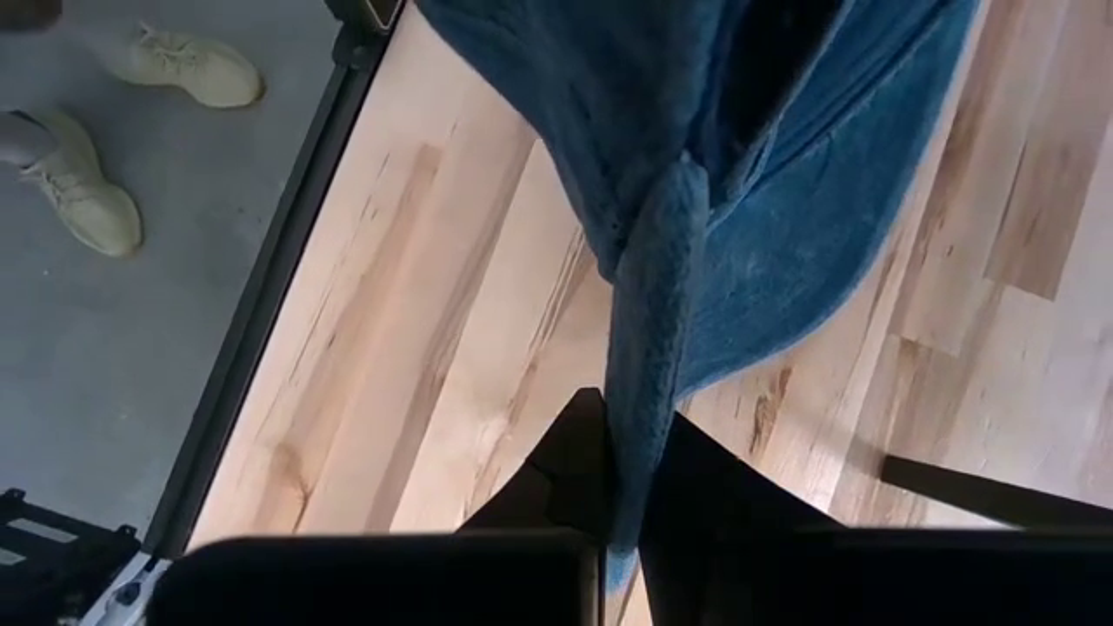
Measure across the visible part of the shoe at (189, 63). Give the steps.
True size ~ 9.5 cm
Edges: (182, 89), (197, 39)
Size in pixels = sqrt((197 - 182)**2 + (89 - 39)**2) = 52 px
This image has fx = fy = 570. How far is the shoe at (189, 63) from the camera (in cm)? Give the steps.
Depth = focal length * true size / size in pixels = 570 * 9.5 / 52 = 104.1 cm
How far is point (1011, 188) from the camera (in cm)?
32.2
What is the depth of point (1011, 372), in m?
0.316
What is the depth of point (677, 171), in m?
0.075
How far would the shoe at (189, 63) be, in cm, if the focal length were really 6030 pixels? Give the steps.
Depth = focal length * true size / size in pixels = 6030 * 9.5 / 52 = 1101.6 cm
